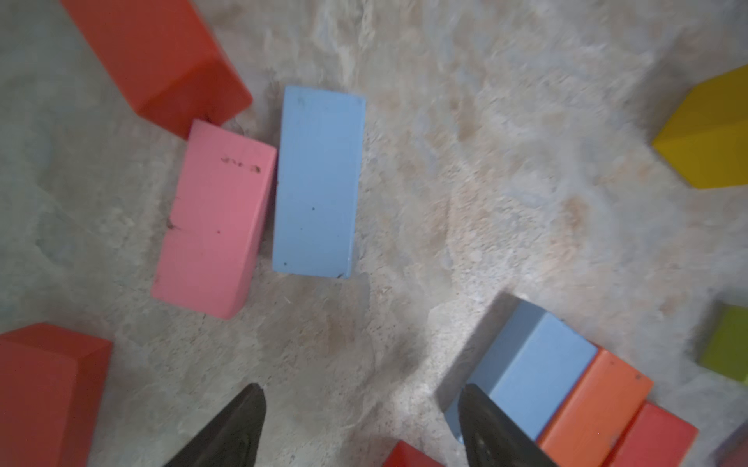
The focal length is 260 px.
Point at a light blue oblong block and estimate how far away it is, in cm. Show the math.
Location: (323, 115)
Endpoints: (278, 178), (358, 185)
Span in pixels = sqrt((358 - 278)^2 + (185 - 178)^2) = 80 px
True span ≈ 2.7 cm
Distance from the camera = focal length * true span / span in pixels = 260 * 2.7 / 80 = 8.8 cm
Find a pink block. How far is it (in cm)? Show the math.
Location: (216, 219)
Endpoints: (195, 310), (237, 135)
Span in pixels = sqrt((237 - 195)^2 + (310 - 135)^2) = 180 px
True span ≈ 5.8 cm
Distance from the camera = focal length * true span / span in pixels = 260 * 5.8 / 180 = 8.4 cm
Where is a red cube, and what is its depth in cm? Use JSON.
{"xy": [71, 380], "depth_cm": 9.0}
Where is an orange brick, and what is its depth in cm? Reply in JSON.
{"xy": [580, 435], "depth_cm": 10.5}
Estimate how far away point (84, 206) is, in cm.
9.8
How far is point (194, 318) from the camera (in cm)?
10.4
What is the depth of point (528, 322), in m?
0.10
